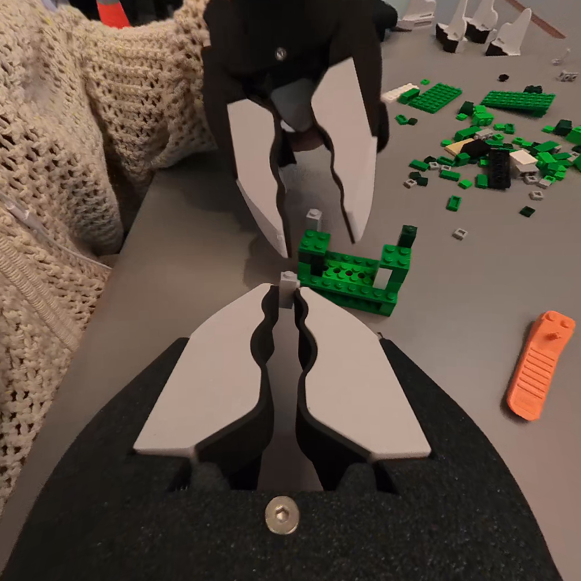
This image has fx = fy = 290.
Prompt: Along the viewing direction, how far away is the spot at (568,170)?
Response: roughly 28 centimeters

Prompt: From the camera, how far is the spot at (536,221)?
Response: roughly 24 centimeters

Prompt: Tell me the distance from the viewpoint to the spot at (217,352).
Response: roughly 9 centimeters

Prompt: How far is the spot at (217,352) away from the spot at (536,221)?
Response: roughly 28 centimeters

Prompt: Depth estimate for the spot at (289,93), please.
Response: roughly 19 centimeters

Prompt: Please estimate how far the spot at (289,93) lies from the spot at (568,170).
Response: roughly 27 centimeters

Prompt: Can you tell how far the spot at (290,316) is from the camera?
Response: roughly 19 centimeters

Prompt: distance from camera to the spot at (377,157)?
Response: roughly 30 centimeters

